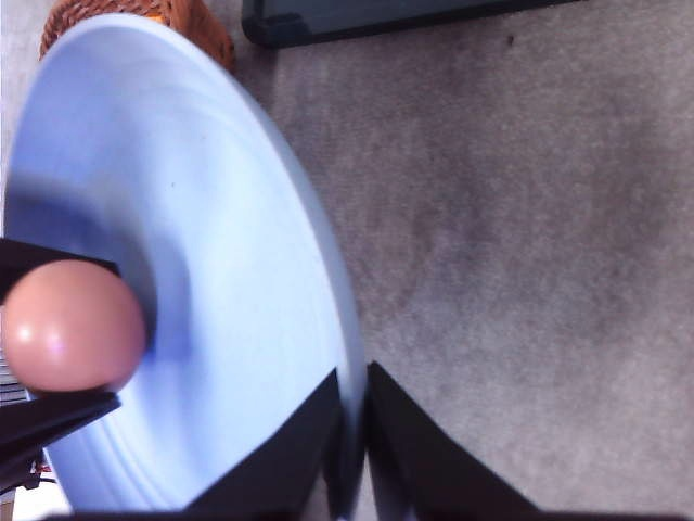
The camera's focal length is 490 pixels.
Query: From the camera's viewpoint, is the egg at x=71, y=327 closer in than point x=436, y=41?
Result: Yes.
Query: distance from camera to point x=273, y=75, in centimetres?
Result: Point x=273, y=75 sits about 30.6 cm away.
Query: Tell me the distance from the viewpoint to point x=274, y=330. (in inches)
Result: It's about 5.7 in away.
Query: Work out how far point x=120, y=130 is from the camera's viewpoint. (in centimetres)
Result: Roughly 17.3 cm from the viewpoint.
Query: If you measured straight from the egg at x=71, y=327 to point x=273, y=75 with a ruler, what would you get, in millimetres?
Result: I get 206 mm.
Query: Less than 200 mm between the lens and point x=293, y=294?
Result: Yes.
